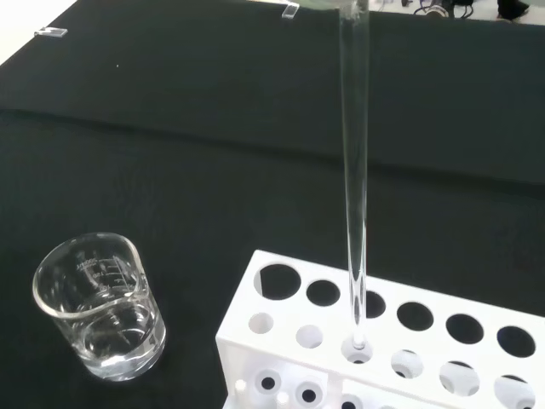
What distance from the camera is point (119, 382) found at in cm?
39.2

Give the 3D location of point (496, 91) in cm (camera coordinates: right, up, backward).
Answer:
(26.7, 13.7, -63.4)

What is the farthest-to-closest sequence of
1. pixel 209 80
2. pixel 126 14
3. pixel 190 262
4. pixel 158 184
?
pixel 126 14
pixel 209 80
pixel 158 184
pixel 190 262

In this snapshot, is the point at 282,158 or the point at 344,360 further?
the point at 282,158

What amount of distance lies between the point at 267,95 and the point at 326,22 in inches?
8.02

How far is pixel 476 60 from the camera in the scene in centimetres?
68.5

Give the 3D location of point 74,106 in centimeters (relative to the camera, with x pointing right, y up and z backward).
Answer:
(-24.8, 12.3, -65.0)

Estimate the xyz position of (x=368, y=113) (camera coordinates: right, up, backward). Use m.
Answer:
(0.110, 0.108, -0.612)

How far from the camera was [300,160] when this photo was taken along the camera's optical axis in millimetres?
560

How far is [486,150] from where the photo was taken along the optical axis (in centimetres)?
55.9

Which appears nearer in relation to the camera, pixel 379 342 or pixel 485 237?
pixel 379 342

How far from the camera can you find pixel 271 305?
12.96 inches

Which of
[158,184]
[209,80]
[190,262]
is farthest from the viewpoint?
[209,80]

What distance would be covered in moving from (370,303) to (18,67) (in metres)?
0.616

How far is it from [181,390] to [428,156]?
345 millimetres

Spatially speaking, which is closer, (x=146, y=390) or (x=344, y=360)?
(x=344, y=360)

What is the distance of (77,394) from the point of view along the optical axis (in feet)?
1.268

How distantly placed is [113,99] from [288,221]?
30.6 centimetres

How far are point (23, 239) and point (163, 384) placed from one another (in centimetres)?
21.5

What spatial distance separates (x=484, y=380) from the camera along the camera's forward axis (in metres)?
0.293

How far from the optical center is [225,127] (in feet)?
1.991

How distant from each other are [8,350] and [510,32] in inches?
28.29

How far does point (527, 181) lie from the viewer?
0.523 m
